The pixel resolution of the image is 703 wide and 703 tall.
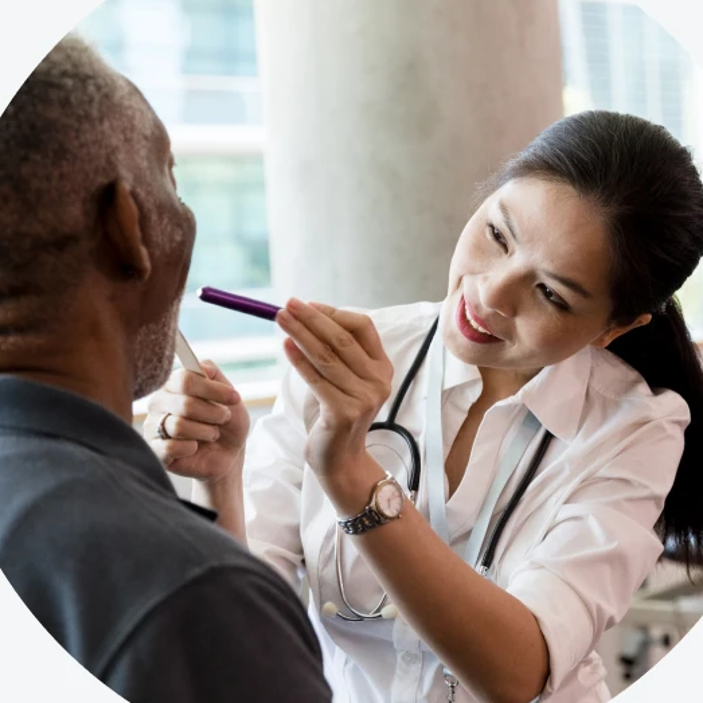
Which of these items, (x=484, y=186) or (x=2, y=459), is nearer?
(x=2, y=459)

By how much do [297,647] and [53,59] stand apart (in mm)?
408

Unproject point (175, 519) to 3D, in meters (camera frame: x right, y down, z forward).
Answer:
(-0.11, 0.10, 0.57)

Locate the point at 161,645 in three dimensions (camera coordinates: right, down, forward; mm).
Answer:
(-107, 167, 537)

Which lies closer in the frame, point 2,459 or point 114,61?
point 2,459

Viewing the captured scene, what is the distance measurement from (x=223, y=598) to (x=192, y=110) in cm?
55

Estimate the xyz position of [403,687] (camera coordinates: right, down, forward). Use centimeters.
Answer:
(5, 32, 89)

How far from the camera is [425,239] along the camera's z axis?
0.94 meters

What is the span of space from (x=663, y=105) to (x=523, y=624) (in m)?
0.54

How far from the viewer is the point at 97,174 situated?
580mm

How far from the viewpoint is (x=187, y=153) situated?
0.85 m

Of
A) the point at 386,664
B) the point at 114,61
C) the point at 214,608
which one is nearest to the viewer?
the point at 214,608

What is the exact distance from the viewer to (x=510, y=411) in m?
0.93

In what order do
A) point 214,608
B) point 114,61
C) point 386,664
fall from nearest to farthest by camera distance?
point 214,608
point 114,61
point 386,664

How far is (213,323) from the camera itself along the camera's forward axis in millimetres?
803

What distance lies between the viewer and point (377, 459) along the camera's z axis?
89 centimetres

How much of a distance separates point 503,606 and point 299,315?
0.31 meters

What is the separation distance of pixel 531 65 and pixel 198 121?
341 mm

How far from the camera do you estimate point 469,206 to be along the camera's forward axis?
917 millimetres

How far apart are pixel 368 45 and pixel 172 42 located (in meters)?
0.19

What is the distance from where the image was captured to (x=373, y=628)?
35.2 inches

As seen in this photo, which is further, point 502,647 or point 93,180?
point 502,647

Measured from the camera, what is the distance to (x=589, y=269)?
0.85m
